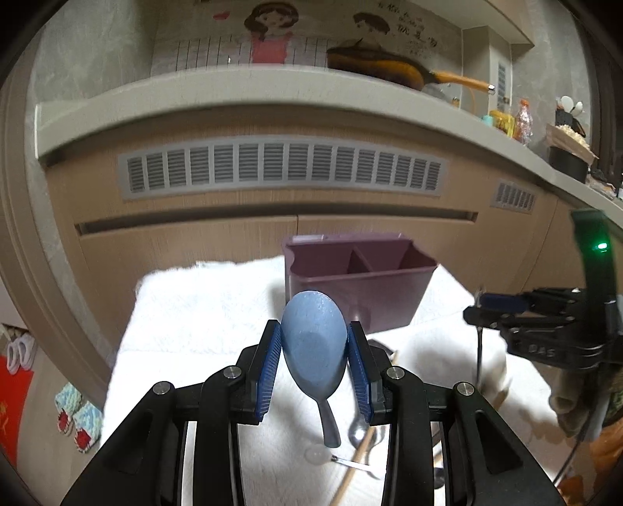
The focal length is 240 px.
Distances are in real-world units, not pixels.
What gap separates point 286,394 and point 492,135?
1.885 ft

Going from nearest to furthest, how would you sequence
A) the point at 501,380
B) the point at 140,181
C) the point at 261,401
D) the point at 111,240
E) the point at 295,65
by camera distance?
the point at 261,401
the point at 501,380
the point at 140,181
the point at 111,240
the point at 295,65

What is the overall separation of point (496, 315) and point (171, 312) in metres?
0.387

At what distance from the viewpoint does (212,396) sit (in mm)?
61

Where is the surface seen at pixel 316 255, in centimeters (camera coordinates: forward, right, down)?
(29.7, 0.5, -1.0)

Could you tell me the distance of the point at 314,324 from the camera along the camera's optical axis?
0.332 feet

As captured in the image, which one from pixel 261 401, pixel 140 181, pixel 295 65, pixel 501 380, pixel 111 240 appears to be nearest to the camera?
pixel 261 401

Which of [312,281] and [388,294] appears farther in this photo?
[388,294]

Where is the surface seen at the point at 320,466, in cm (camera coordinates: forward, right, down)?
(15.7, 0.7, 18.1)

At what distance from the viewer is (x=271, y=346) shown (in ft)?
0.301

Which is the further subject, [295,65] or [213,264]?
[295,65]

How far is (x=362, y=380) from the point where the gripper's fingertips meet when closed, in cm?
5.8

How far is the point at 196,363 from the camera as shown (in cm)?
23.7

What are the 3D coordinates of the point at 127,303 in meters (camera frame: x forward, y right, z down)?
(0.386, -0.385, 0.084)

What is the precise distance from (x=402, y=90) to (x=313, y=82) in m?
0.139

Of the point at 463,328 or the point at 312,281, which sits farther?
the point at 463,328

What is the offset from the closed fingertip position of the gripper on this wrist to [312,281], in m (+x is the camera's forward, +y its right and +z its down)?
(0.098, 0.001, -0.018)

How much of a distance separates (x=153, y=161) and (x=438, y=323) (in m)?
0.495

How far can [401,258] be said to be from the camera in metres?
0.324

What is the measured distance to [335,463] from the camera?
6.28 inches

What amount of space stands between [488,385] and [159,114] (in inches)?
22.70

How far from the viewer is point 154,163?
0.277 metres

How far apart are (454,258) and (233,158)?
53.2cm

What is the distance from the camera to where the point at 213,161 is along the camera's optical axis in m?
0.303

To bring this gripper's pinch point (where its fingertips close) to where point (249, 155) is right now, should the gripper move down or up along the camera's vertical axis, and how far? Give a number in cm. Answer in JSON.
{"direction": "up", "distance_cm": 19.0}

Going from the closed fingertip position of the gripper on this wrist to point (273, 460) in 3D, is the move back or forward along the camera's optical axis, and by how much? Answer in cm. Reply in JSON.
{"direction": "forward", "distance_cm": 2.8}

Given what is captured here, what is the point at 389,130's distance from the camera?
0.333 meters
